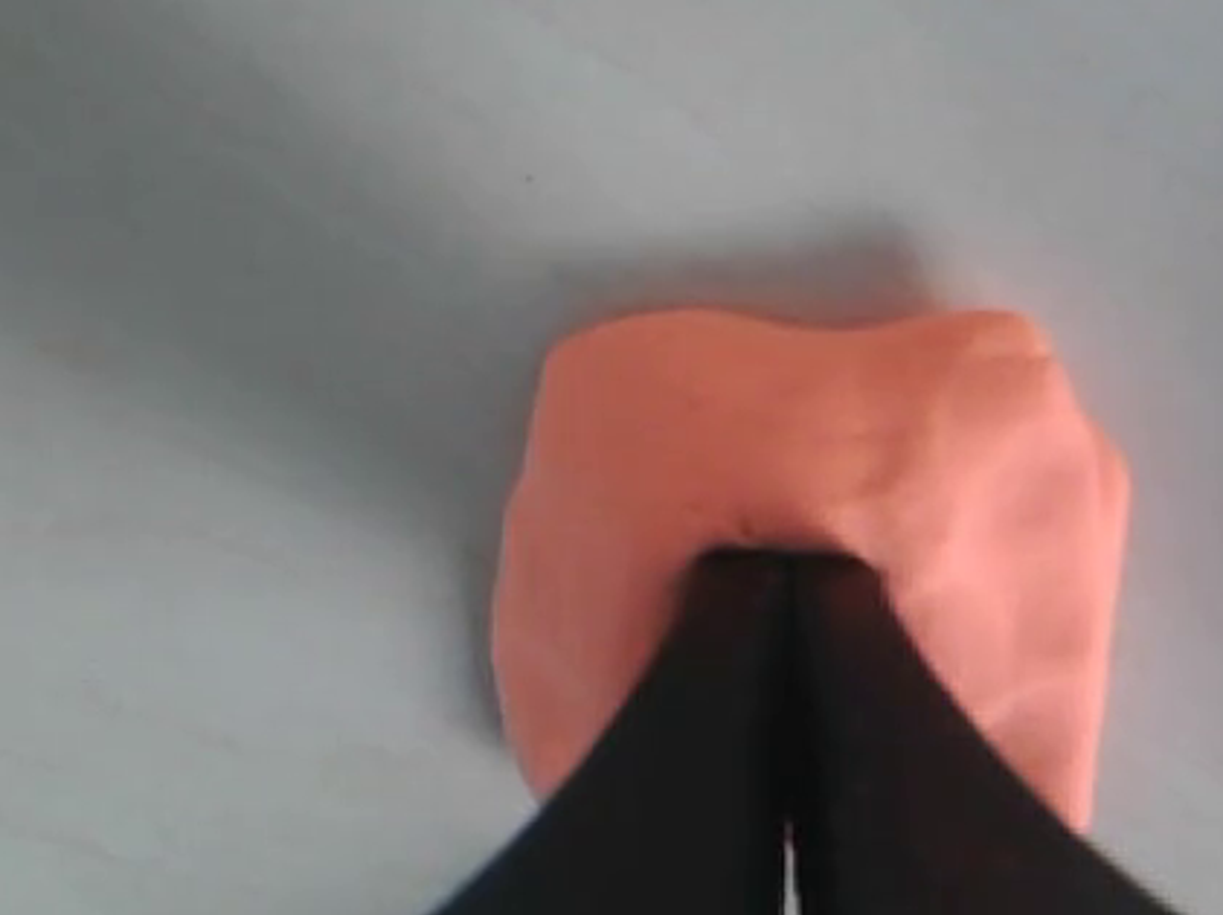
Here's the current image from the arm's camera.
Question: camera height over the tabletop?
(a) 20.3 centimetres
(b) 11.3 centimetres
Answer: b

